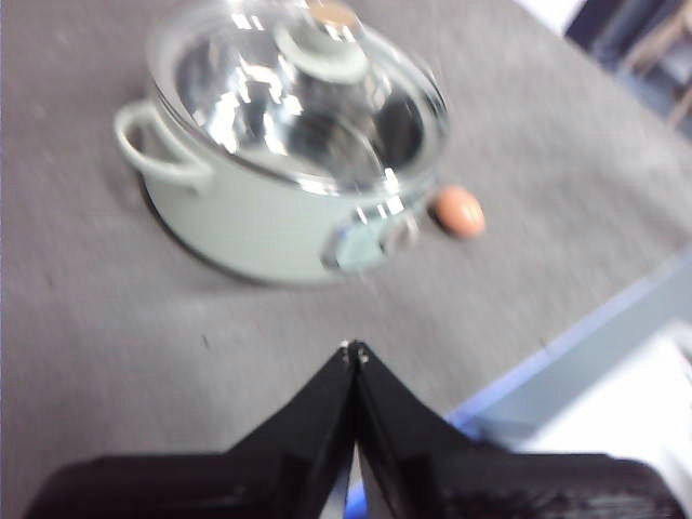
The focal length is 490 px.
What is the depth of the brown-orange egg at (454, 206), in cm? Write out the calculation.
Actual span ≈ 6.5 cm
Opposite edges: (440, 192), (481, 233)
Span in pixels = √((481 − 440)² + (233 − 192)²) = 58 px
Depth = focal length × actual span ÷ span in pixels = 490 × 6.5 ÷ 58 = 54.9 cm
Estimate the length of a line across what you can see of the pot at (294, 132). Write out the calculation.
Actual span ≈ 24.2 cm
Opposite edges: (116, 134), (439, 149)
Span in pixels = √((439 − 116)² + (149 − 134)²) = 323 px
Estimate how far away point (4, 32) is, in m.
0.51
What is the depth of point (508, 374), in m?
0.46
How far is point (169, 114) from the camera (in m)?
0.33
